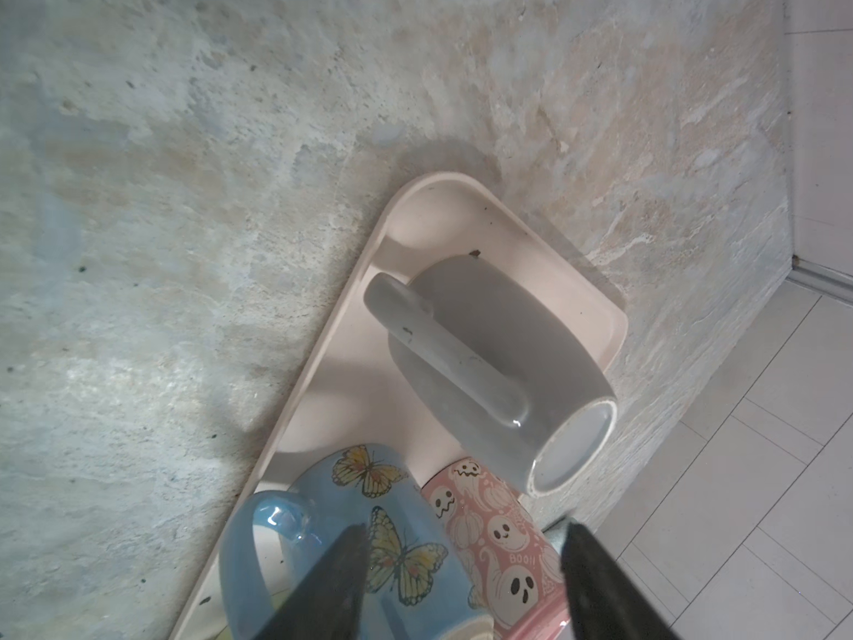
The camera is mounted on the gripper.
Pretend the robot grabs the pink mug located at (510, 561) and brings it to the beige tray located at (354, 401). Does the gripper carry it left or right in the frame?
left
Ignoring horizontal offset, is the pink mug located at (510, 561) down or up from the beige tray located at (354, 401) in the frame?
down
